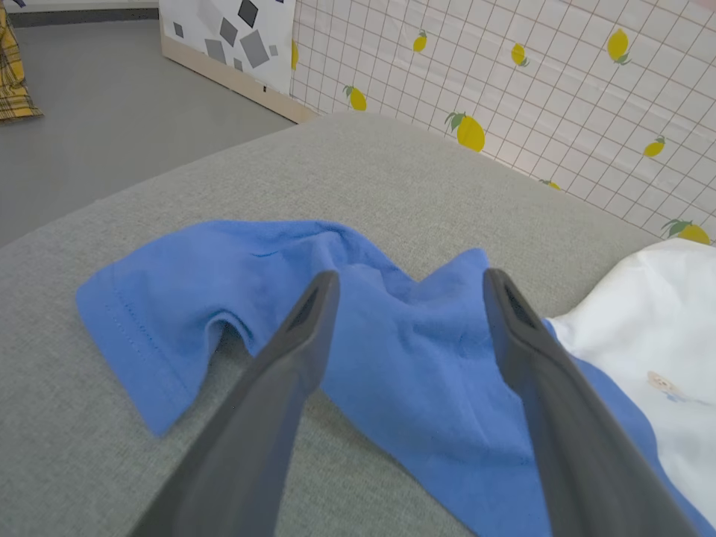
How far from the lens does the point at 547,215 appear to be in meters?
0.34

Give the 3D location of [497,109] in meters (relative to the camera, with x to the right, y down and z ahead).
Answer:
(0.340, -0.390, 0.842)

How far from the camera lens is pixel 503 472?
0.526ft

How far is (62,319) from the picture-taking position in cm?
19.7

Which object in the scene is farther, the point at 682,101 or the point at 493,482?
the point at 682,101

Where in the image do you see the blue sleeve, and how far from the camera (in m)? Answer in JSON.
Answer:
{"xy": [233, 277], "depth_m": 0.202}

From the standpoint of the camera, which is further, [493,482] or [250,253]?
[250,253]

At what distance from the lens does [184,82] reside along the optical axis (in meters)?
1.22

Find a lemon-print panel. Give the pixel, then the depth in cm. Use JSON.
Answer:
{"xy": [591, 112], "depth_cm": 74.3}

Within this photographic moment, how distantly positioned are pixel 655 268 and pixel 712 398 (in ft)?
0.36

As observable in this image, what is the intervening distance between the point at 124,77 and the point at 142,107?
0.22 m

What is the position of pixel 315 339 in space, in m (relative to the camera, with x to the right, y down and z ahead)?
(-0.010, 0.017, 0.091)

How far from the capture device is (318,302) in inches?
3.98

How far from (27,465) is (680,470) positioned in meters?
0.31

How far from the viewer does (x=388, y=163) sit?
360 mm

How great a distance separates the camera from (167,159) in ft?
2.99

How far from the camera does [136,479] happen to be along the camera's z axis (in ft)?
0.50

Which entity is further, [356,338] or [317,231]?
[317,231]

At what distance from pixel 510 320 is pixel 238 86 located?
4.410 ft
